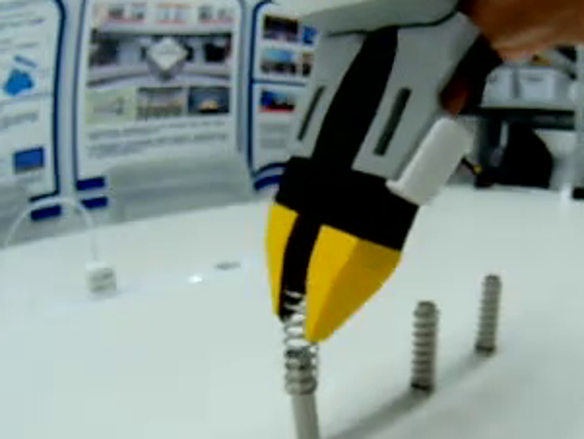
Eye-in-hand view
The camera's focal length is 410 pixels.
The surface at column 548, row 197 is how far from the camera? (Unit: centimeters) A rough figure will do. approximately 122 centimeters
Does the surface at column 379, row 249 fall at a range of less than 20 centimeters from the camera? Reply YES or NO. YES
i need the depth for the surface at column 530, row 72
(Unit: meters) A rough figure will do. approximately 2.15 meters
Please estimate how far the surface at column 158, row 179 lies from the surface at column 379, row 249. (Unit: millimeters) approximately 1064 millimeters
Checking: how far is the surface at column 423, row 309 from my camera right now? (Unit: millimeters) approximately 217 millimeters
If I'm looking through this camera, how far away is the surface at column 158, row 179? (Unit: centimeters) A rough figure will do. approximately 111 centimeters
